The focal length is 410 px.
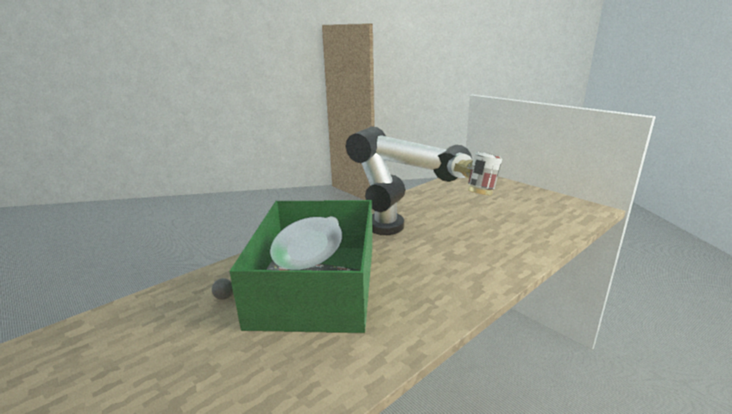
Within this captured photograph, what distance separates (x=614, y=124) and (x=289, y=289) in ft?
4.269

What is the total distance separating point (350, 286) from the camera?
2.979 ft

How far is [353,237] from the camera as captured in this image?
51.41 inches

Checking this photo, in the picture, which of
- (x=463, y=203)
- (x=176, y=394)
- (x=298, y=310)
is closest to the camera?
(x=176, y=394)

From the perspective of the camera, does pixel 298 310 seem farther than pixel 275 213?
No

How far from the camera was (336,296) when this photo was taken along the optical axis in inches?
36.26

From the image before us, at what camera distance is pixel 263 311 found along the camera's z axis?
3.121 ft

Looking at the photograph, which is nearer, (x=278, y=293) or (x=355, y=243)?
(x=278, y=293)

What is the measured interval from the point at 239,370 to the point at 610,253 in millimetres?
1460

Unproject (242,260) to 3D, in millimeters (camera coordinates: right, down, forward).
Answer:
(-296, 127, 973)

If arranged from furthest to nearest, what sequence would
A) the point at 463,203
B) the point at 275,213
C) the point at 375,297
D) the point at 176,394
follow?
the point at 463,203, the point at 275,213, the point at 375,297, the point at 176,394

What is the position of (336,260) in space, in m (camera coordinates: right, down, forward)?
(-0.092, 0.166, 1.253)

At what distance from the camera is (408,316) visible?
101.3 cm

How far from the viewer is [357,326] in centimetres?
95.3

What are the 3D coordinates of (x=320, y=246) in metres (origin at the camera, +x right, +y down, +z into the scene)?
(-0.118, 0.102, 1.059)

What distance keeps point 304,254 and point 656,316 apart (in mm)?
1888

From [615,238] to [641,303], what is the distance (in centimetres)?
76.2

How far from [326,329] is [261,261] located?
0.929ft

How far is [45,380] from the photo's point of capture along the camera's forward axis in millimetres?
854

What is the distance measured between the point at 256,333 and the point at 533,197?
1221 mm

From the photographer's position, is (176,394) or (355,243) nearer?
(176,394)

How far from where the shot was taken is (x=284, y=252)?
3.491 ft

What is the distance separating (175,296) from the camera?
1113mm
